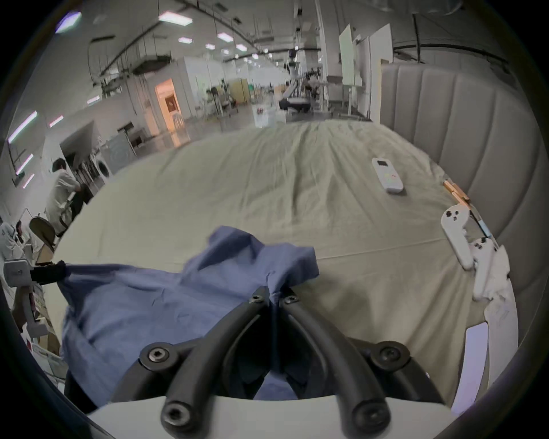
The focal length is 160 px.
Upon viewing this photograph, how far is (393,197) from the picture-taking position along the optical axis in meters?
0.27

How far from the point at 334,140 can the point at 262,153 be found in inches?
10.11

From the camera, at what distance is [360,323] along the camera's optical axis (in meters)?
0.15

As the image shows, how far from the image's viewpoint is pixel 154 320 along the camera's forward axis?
0.500 ft

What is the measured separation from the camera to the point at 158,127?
17.563ft

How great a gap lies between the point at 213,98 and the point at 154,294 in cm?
683.2

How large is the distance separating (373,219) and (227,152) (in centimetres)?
50.8

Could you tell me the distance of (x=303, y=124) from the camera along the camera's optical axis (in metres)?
0.68

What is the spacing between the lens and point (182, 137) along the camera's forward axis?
367.5 cm

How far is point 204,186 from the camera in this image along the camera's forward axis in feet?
1.29

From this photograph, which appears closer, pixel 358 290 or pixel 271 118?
pixel 358 290

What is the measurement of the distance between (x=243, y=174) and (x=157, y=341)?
1.274ft

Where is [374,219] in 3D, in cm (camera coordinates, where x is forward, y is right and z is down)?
(24.4, 17.1, 0.0)

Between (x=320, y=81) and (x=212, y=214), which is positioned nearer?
(x=212, y=214)

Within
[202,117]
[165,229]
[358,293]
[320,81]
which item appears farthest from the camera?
[202,117]

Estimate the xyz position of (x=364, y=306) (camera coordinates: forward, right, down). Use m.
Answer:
(0.159, 0.109, 0.105)

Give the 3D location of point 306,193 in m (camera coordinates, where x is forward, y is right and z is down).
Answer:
(0.314, 0.063, -0.052)

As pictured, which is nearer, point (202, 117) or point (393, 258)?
point (393, 258)

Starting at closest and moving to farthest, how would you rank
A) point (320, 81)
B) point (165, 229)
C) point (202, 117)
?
point (165, 229), point (320, 81), point (202, 117)

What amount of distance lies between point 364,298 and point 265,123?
3.47 m

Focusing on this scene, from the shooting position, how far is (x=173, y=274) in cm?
21.4

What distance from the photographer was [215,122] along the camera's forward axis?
413.6cm

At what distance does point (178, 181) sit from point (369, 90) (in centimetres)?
350.2
